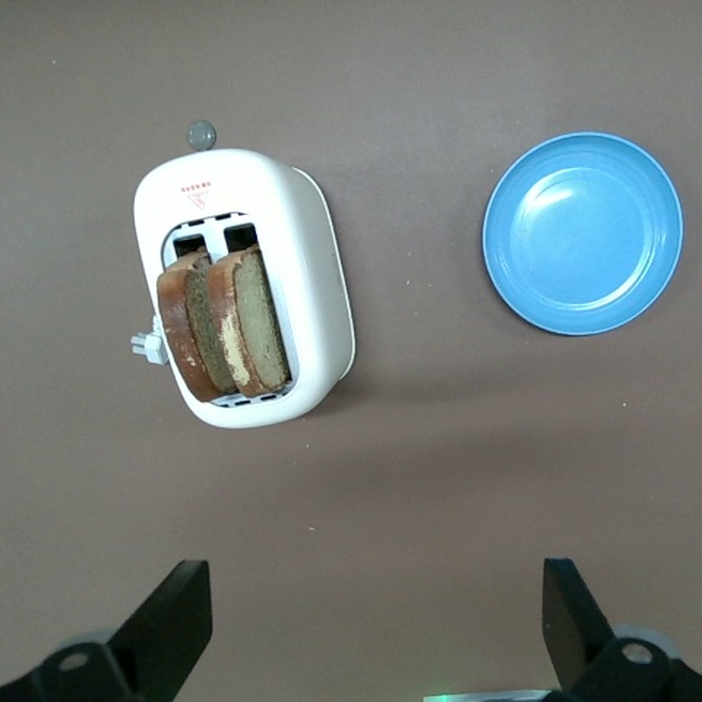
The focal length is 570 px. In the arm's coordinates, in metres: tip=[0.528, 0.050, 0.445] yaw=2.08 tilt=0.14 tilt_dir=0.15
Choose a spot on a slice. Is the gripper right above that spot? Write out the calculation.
Slice: at (180, 285)
Where the gripper would land: (424, 324)
Offset right in the picture ≈ -0.160 m
Offset up in the picture ≈ 0.064 m
Picture right, in the arm's axes = (cos(yaw), sin(yaw)) = (cos(2.08), sin(2.08)) = (-0.487, 0.873)
Picture up, in the arm's axes = (-sin(yaw), cos(yaw)) = (-0.873, -0.487)
Move = offset right × picture right + offset up × picture up = -0.160 × (-0.487, 0.873) + 0.064 × (-0.873, -0.487) = (0.022, -0.171) m
Goal = tip + move = (0.528, 0.050) + (0.022, -0.171) = (0.550, -0.121) m
Distance to move = √(0.022² + (-0.171)²) = 0.172 m
Lined up (within 0.02 m)? 0.172 ≥ 0.02, so no
